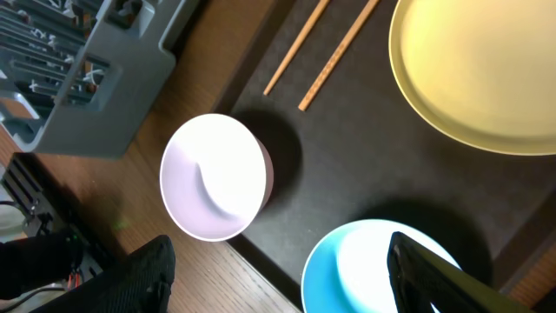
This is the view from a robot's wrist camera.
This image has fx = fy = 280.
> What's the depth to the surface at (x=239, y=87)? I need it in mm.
312
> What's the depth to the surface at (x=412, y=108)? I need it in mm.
245
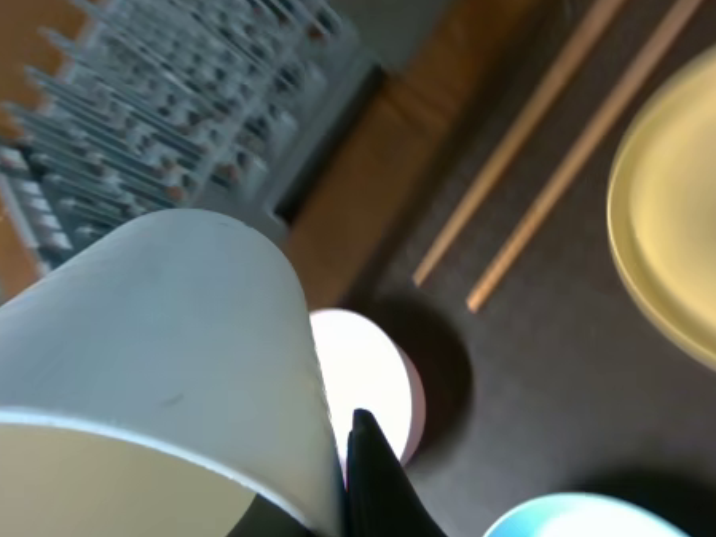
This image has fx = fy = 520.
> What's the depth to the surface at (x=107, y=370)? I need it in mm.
64
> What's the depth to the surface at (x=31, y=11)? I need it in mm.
663
